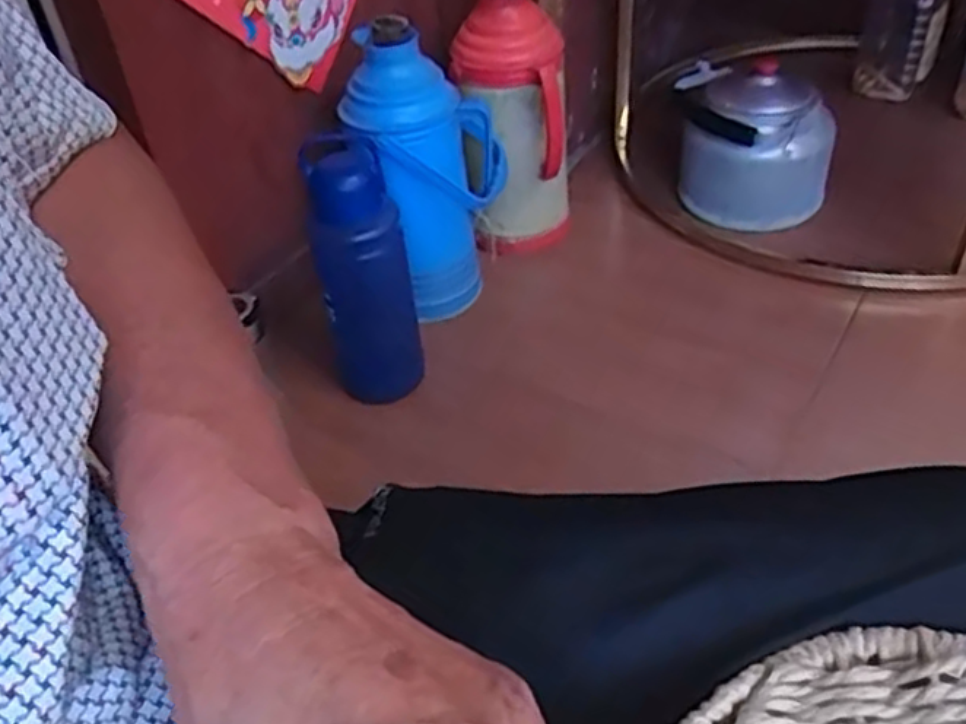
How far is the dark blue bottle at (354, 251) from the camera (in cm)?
101.3
